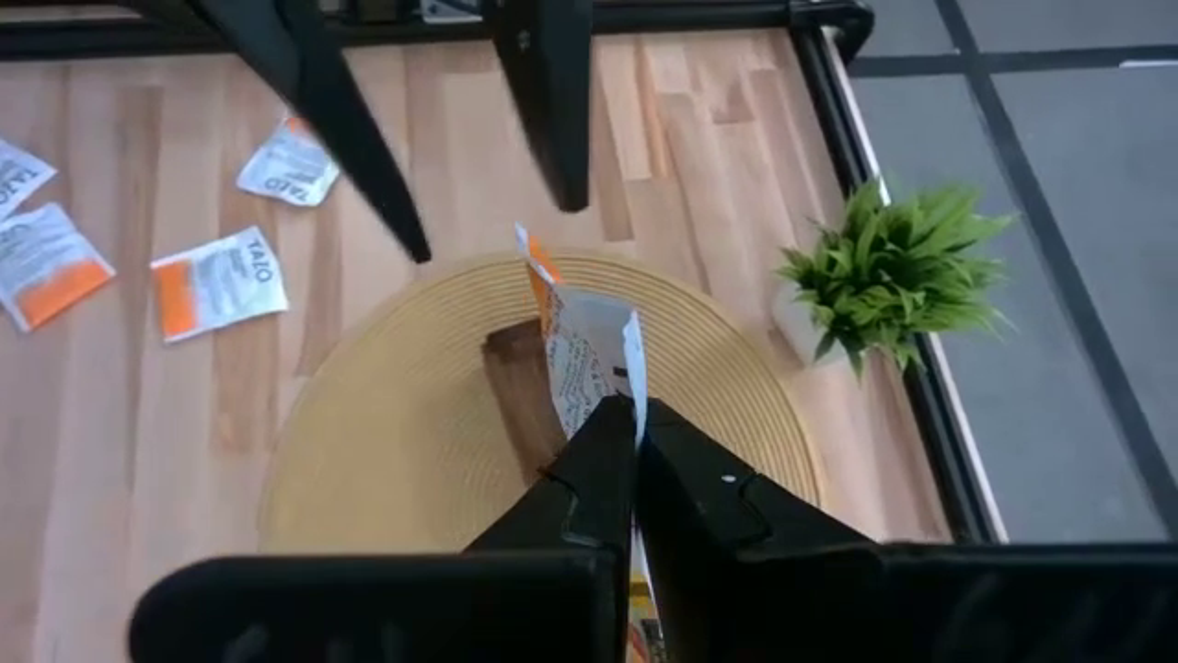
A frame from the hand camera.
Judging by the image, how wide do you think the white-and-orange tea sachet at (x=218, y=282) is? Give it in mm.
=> The white-and-orange tea sachet at (x=218, y=282) is approximately 82 millimeters in width.
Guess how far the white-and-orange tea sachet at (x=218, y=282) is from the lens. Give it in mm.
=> In camera coordinates, the white-and-orange tea sachet at (x=218, y=282) has a depth of 417 millimeters.
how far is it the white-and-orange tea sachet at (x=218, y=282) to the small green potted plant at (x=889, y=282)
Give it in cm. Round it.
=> A string stretched from the white-and-orange tea sachet at (x=218, y=282) to the small green potted plant at (x=889, y=282) would measure 44 centimeters.
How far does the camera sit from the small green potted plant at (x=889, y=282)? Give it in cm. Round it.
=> Measured from the camera, the small green potted plant at (x=889, y=282) is 33 centimeters away.
